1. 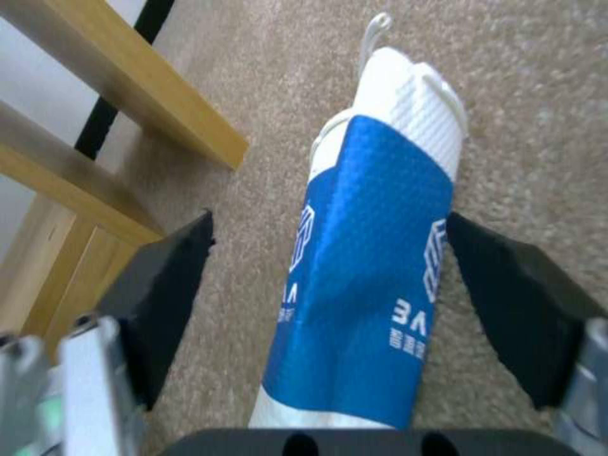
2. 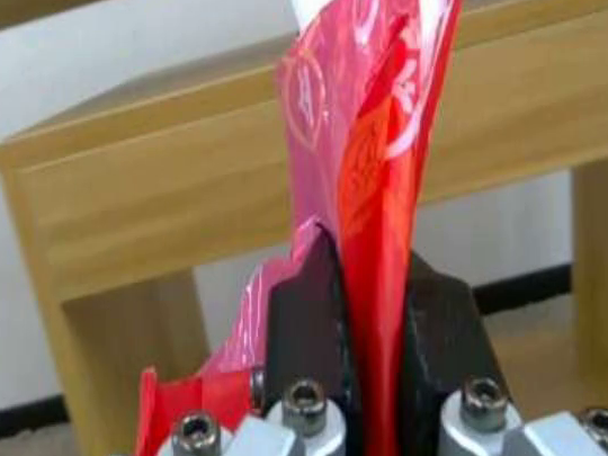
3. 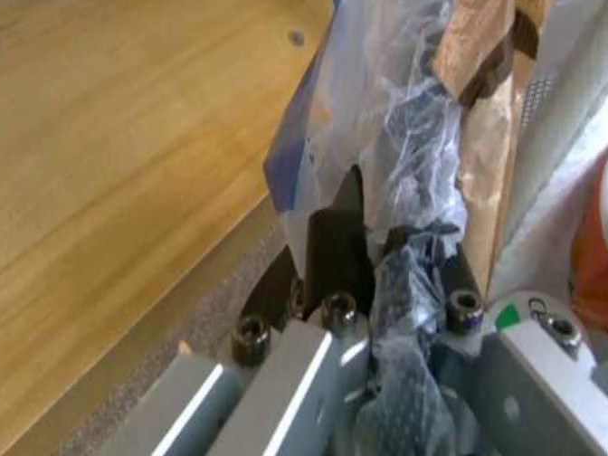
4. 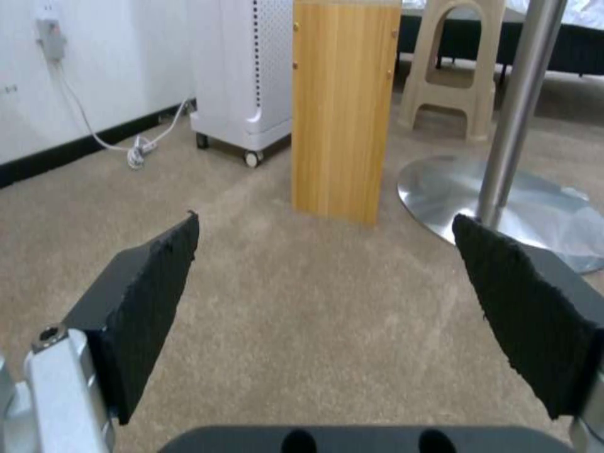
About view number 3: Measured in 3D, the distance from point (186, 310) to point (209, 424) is 9.9 inches.
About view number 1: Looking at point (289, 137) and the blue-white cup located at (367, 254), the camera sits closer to the blue-white cup located at (367, 254).
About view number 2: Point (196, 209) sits 14.1 inches from the camera.
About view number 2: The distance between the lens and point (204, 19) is 36.7 inches.
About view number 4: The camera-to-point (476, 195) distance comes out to 35.4 inches.
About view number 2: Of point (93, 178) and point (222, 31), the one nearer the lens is point (93, 178).
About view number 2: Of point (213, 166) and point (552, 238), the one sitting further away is point (552, 238).
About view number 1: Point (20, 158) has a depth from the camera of 8.8 inches.
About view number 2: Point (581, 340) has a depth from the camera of 27.9 inches.
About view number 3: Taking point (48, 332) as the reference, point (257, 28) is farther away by 5.0 inches.
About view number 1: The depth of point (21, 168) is 8.8 inches.
